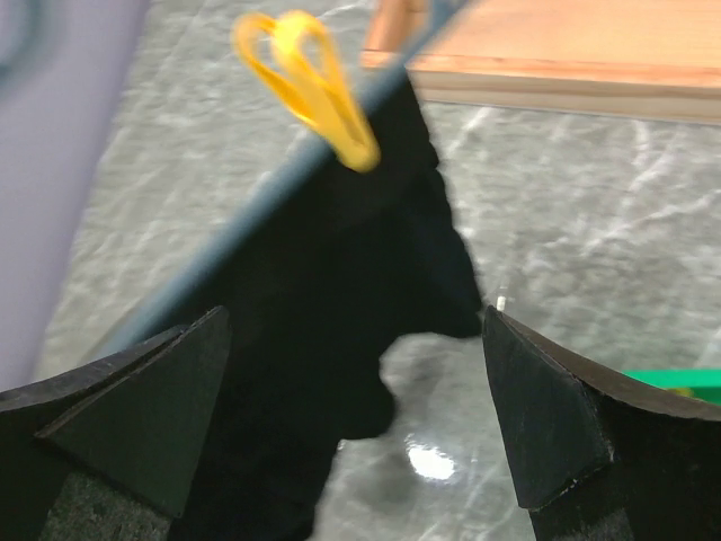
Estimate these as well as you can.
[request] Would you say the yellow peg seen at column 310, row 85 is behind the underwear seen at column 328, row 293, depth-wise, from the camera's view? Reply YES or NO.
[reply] NO
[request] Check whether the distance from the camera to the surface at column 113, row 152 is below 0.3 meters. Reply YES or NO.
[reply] NO
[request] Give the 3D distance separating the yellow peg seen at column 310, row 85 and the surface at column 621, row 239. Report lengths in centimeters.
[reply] 32.4 centimeters
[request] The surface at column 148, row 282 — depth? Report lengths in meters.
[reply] 0.493 meters
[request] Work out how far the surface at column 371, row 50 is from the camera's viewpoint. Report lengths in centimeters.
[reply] 40.6 centimeters
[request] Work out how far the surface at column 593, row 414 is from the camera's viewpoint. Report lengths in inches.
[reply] 3.0 inches
